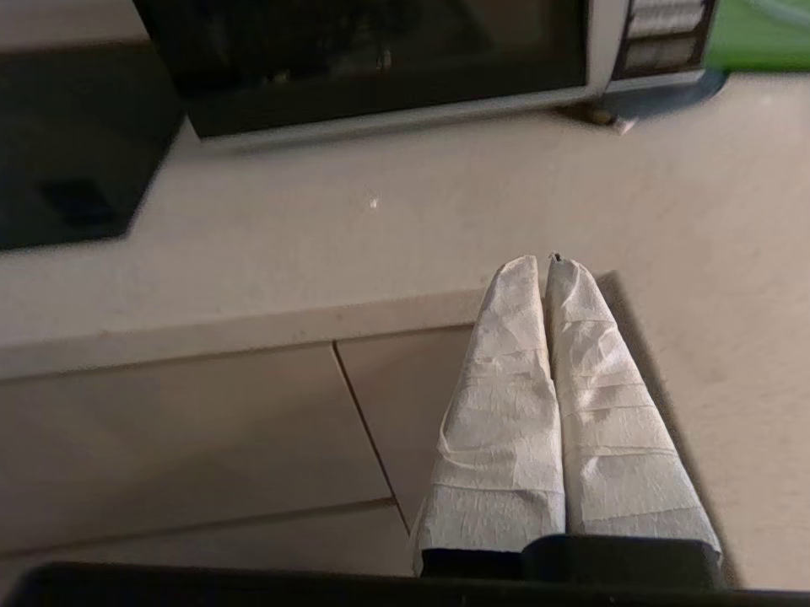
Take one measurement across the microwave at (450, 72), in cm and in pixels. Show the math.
Real size ≈ 48.5 cm
Edge pixels: (169, 72), (698, 72)
Apparent size = 698 - 169 = 529 px
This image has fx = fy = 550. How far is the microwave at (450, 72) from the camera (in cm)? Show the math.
Distance from the camera = focal length * real size / apparent size = 550 * 48.5 / 529 = 50.4 cm
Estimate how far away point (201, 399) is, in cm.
43.8
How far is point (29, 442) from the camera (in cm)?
44.0
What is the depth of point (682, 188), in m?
0.453
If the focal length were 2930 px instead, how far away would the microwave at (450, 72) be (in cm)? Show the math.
Distance from the camera = focal length * real size / apparent size = 2930 * 48.5 / 529 = 268.6 cm
